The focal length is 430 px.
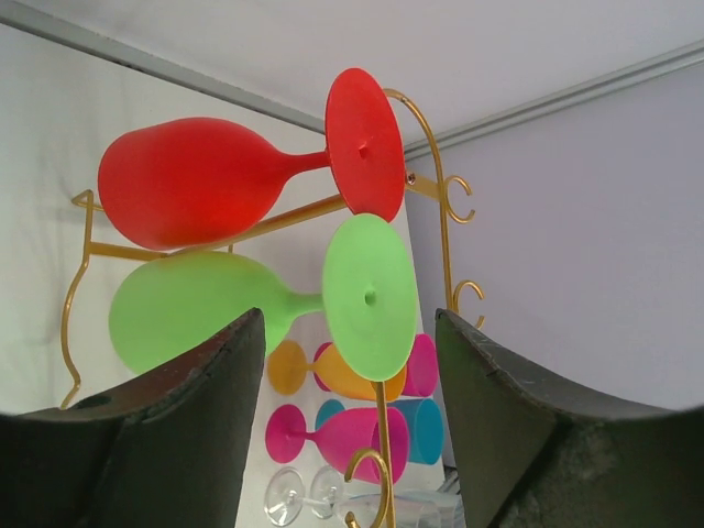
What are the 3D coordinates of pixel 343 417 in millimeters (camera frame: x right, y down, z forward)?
(-14, 178, 498)

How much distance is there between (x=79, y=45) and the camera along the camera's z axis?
0.439 meters

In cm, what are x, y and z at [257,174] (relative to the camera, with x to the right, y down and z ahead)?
(-5.3, -4.9, 23.2)

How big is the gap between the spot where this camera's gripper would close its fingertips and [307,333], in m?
0.506

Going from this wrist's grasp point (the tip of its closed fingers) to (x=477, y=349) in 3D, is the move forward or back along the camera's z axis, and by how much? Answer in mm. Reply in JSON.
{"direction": "back", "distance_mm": 48}

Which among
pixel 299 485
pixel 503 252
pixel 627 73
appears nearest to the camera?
pixel 299 485

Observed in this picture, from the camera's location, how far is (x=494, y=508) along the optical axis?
0.285ft

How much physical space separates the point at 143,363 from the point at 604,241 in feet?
2.581

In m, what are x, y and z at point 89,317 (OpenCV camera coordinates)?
(-0.254, 0.050, 0.405)

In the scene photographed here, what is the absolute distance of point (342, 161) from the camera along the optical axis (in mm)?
195

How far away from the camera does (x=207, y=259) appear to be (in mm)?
242

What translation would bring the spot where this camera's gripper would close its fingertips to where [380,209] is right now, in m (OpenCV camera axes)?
(0.014, -0.046, 0.064)

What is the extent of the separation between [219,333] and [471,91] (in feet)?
2.433

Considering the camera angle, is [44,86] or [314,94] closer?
[44,86]

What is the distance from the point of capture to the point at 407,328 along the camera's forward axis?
213 mm

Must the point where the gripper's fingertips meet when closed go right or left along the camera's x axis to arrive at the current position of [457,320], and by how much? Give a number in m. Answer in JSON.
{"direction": "right", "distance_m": 0.032}

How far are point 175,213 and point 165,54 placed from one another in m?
0.372

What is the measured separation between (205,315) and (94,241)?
0.882ft

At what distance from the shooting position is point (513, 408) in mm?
76

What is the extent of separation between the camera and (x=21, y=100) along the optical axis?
1.270 feet

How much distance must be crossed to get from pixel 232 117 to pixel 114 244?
252 millimetres

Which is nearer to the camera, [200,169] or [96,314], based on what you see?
[200,169]

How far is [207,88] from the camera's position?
0.563 meters

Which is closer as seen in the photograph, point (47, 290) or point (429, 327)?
point (47, 290)

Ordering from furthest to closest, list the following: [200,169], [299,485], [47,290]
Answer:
1. [299,485]
2. [47,290]
3. [200,169]

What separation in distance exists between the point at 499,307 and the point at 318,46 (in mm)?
609

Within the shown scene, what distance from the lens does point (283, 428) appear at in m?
0.571
